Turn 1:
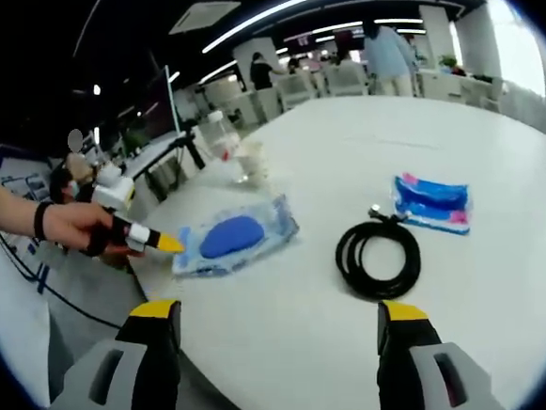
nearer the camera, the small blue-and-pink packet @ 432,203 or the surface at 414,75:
the small blue-and-pink packet @ 432,203
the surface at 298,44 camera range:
2.544 meters
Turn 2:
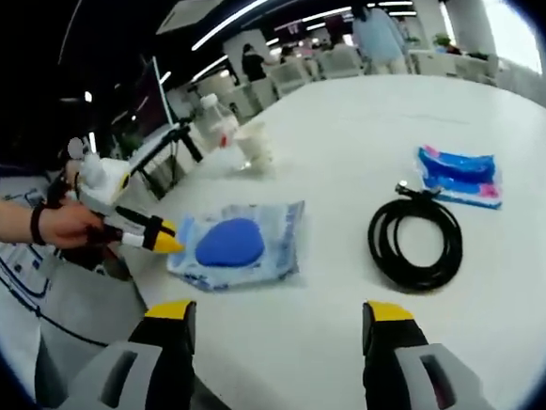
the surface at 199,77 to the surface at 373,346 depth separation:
3.686 meters
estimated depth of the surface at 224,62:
3.585 meters
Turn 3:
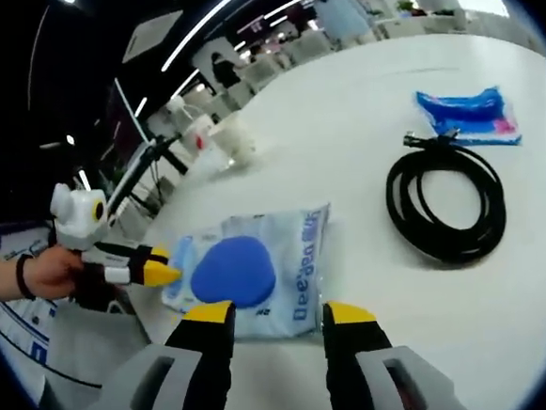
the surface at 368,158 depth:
0.188 meters
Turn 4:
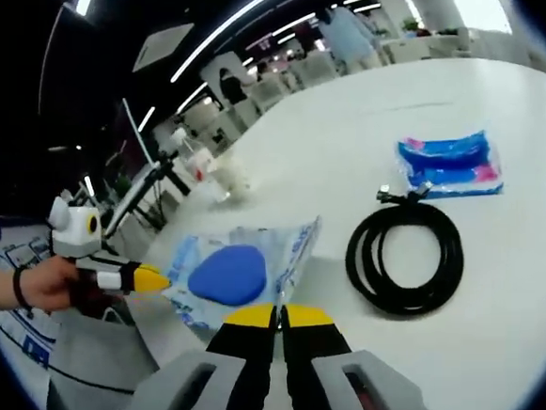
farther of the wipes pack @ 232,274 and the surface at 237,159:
the surface at 237,159
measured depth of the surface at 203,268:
0.207 meters
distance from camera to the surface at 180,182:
0.698 meters
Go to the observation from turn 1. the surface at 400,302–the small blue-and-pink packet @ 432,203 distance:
0.156 meters
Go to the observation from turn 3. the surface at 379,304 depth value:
0.102 meters
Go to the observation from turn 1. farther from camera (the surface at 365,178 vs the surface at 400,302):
the surface at 365,178
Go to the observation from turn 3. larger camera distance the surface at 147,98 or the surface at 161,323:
the surface at 147,98
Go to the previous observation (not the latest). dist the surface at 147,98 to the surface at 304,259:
5.338 meters
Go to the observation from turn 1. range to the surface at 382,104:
0.674 meters
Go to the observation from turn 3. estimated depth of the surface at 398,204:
0.137 meters
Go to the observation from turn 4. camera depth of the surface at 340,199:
0.236 meters
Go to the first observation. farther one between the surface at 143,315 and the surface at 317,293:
the surface at 317,293
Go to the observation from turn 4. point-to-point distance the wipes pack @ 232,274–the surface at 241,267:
0.011 meters
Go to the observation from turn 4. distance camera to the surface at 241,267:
0.180 meters
